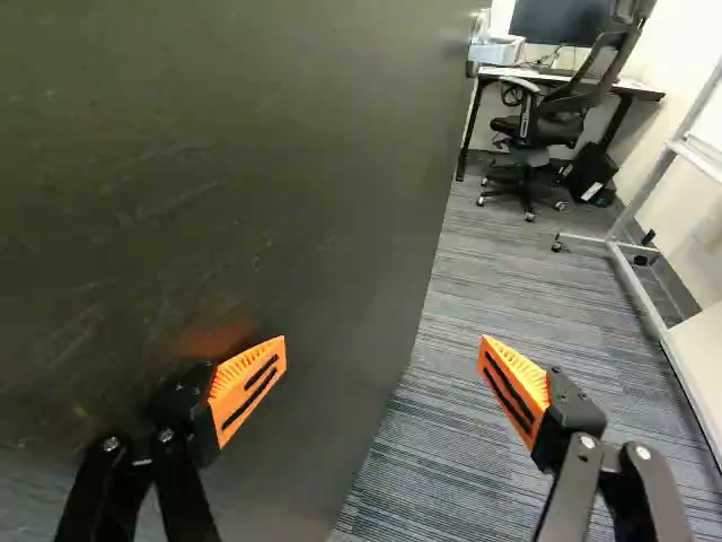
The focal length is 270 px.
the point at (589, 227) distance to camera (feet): 6.2
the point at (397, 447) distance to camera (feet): 3.0
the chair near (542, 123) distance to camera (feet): 5.4
